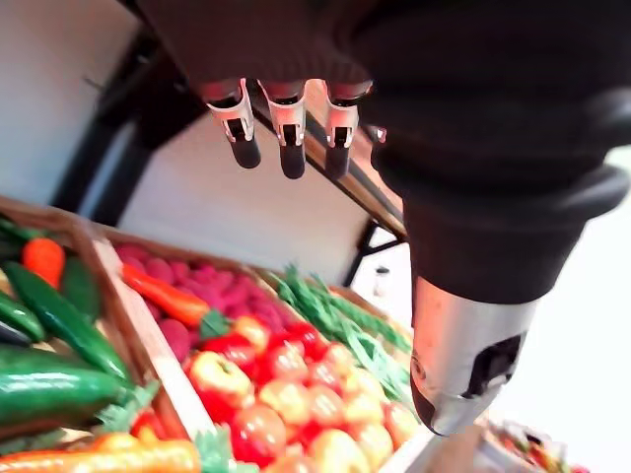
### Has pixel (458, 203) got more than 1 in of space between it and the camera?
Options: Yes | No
Yes

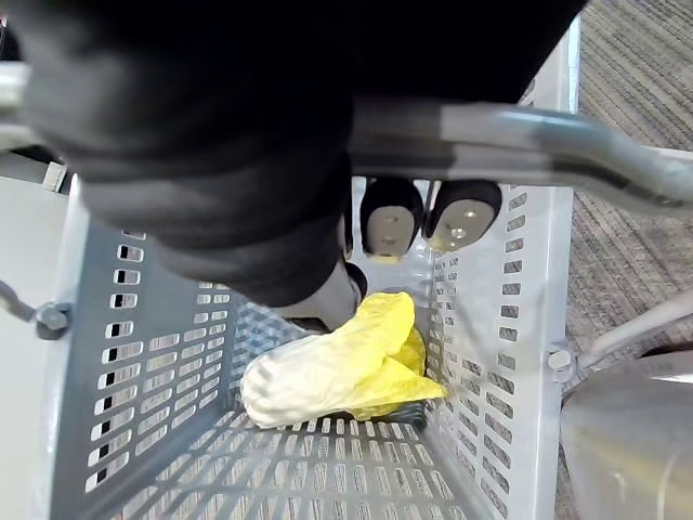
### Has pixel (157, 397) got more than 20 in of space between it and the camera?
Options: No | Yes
No

